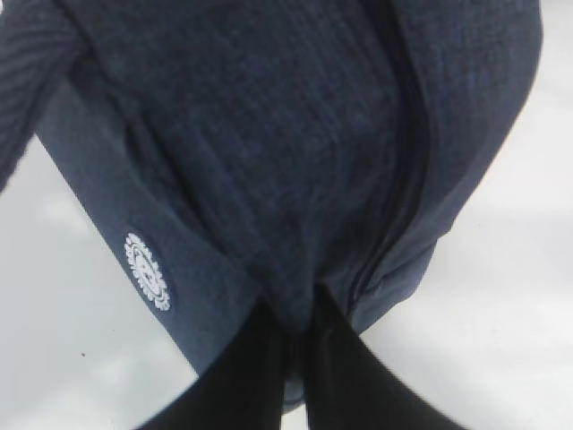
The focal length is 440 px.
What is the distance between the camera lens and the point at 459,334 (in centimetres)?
25.4

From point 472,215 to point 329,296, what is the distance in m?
0.207

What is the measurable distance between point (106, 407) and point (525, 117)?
1.063ft

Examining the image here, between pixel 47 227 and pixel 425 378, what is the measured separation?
0.793ft

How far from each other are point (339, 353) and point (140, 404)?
0.636ft

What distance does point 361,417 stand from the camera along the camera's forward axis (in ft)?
0.207

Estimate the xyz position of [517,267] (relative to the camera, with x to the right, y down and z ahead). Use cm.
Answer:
(14.1, 4.1, 27.1)

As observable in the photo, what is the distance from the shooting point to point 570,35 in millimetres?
347

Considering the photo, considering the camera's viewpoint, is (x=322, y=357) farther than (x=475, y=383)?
No

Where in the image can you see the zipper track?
(407, 206)

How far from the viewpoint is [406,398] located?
69mm

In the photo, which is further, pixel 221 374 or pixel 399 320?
pixel 399 320

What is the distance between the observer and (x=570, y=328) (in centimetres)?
25.8

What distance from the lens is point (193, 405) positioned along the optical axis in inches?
2.61

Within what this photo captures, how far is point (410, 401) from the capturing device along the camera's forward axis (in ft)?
0.225

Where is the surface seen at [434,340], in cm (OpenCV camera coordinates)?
(8.4, 8.0, 25.3)

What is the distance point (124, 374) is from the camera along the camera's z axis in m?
0.242
